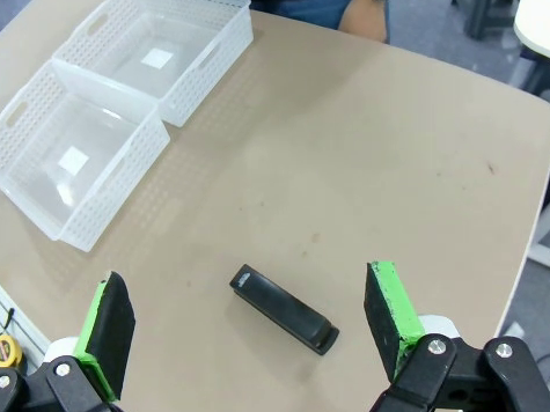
Looking at the stapler at (284, 308), how wide is it?
3.2 cm
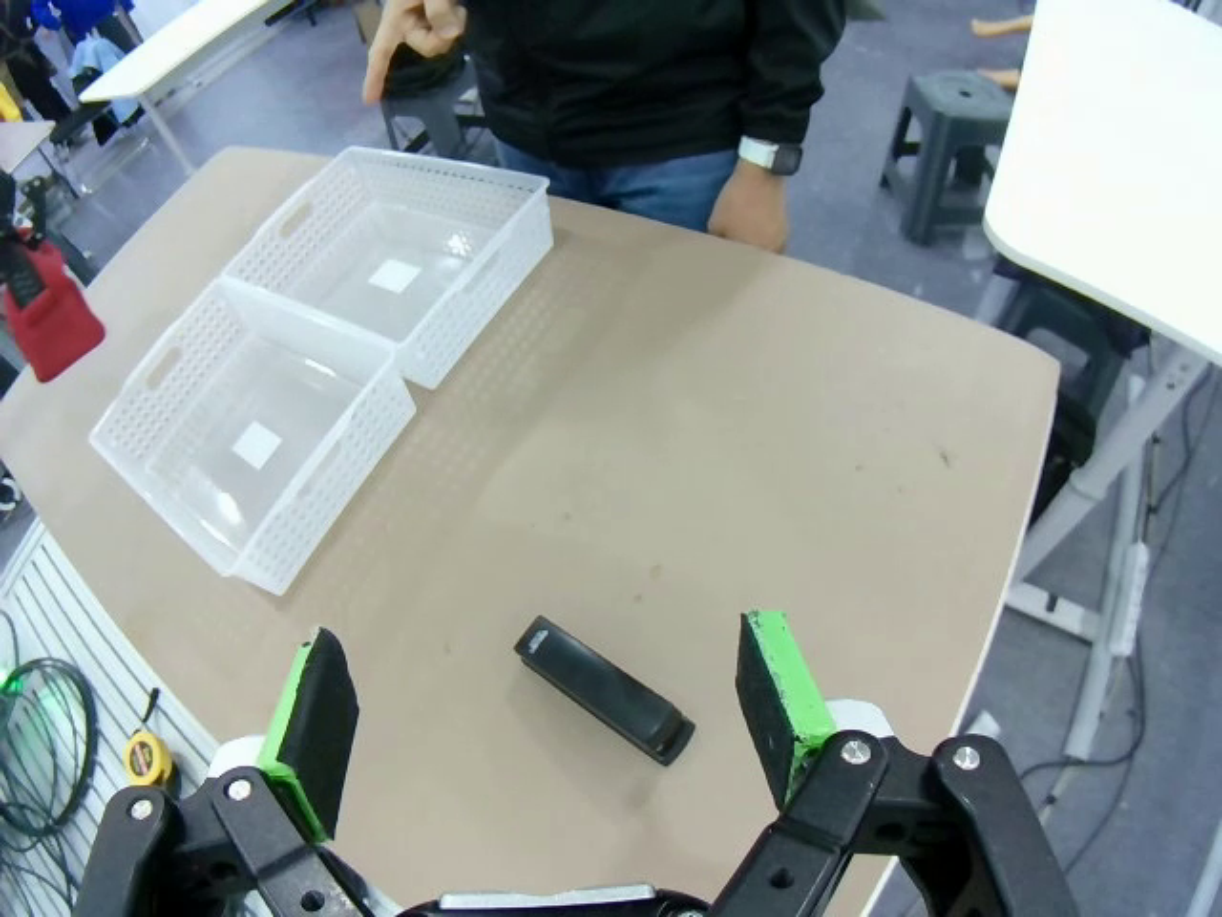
Looking at the black stapler at (602, 688), how wide is it?
3.2 cm
